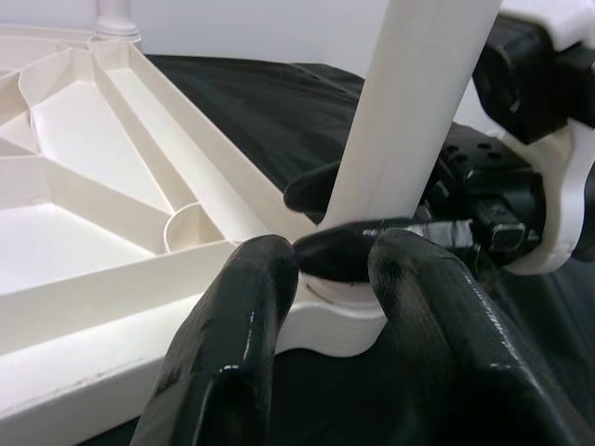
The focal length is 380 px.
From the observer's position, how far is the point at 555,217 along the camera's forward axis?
142 mm

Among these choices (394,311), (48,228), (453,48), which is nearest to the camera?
(394,311)

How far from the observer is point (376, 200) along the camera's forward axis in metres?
0.14

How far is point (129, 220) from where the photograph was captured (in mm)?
198

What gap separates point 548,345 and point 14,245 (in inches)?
11.55

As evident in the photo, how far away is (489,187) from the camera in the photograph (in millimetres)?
144

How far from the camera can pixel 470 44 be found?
118 mm

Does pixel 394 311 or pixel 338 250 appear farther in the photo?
pixel 338 250

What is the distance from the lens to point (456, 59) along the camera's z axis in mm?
120

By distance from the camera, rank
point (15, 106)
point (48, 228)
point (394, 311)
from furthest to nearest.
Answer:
point (15, 106), point (48, 228), point (394, 311)

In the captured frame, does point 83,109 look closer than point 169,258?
No

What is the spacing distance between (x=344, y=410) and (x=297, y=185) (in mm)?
103

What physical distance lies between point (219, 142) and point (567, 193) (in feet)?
0.66

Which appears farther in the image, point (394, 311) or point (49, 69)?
point (49, 69)

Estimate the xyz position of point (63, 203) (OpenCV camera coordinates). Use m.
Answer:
(-0.130, -0.011, 0.208)

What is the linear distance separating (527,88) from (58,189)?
222 millimetres

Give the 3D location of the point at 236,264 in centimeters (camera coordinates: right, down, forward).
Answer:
(-1.3, 0.8, 7.7)

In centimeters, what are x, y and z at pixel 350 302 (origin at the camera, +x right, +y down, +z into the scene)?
(2.2, 3.6, 17.1)

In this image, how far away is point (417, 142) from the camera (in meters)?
0.13

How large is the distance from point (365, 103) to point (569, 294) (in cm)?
23.2

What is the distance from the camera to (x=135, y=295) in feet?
0.47

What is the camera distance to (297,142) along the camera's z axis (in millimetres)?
389
